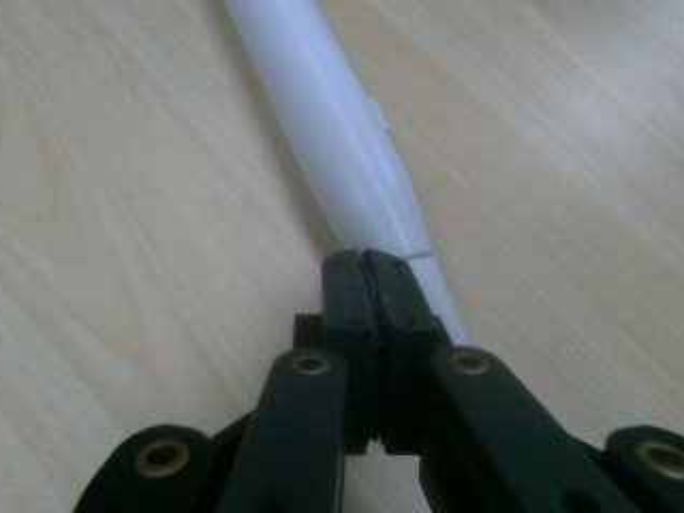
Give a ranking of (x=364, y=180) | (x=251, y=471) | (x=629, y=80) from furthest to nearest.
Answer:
(x=629, y=80), (x=364, y=180), (x=251, y=471)

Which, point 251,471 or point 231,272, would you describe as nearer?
point 251,471

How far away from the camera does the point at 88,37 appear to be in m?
0.144

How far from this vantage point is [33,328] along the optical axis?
4.23 inches

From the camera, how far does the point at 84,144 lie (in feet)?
0.423

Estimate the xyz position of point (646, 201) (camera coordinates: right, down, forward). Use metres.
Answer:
(0.096, -0.017, 0.152)

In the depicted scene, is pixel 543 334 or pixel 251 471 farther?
pixel 543 334

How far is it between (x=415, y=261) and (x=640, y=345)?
76mm

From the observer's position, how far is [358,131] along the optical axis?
11.0cm

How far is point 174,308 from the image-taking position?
115mm

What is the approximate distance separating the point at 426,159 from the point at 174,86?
82mm

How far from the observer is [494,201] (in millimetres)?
143

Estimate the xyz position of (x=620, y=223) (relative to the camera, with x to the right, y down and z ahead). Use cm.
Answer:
(8.6, -1.0, 14.7)

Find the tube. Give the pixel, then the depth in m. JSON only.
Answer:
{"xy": [336, 129], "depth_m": 0.110}

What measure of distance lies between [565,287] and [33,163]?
0.154m

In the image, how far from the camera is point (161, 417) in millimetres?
105

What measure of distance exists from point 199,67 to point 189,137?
2.8 centimetres

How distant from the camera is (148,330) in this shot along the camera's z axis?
0.112 meters
